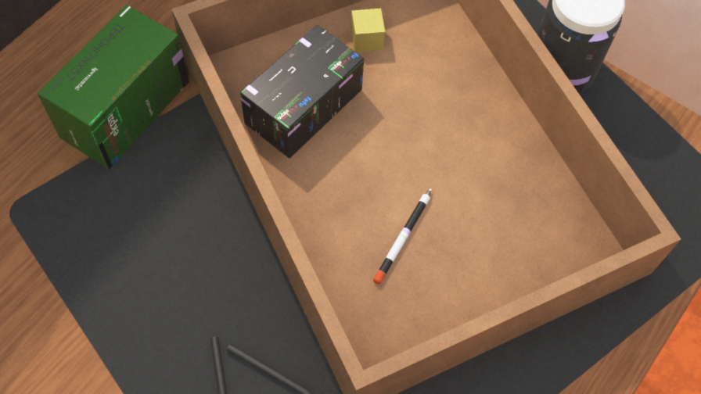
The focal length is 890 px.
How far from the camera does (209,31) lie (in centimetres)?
86.5

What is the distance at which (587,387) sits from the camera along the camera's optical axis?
2.474 feet

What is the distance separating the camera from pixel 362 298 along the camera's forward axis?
78.2 centimetres

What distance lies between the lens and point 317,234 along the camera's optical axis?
808 mm

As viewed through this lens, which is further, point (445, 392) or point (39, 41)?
point (39, 41)

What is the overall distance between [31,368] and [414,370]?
322 mm

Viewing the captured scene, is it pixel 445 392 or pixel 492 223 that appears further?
pixel 492 223

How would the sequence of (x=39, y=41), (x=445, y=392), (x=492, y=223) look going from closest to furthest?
(x=445, y=392), (x=492, y=223), (x=39, y=41)

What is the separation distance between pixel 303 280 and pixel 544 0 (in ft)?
2.25

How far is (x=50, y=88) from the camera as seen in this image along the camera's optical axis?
78.4 centimetres

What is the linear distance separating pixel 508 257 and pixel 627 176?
0.415ft

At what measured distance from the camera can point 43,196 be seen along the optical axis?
2.696 ft

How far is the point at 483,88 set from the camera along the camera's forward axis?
0.89 meters

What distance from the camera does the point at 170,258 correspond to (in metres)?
0.80

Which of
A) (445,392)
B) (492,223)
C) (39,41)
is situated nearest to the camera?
(445,392)

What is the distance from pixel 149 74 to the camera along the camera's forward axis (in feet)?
2.65

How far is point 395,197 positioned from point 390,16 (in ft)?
0.70

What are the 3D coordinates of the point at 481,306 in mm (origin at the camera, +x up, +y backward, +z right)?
(-97, -781, 115)

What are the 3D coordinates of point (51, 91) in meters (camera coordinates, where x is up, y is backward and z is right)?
(0.094, -0.783, -0.264)

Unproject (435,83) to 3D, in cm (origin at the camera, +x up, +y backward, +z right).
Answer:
(11.4, -88.9, 8.5)

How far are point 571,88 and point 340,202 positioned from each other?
234mm

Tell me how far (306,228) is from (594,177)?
0.27 m

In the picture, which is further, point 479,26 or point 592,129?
point 479,26
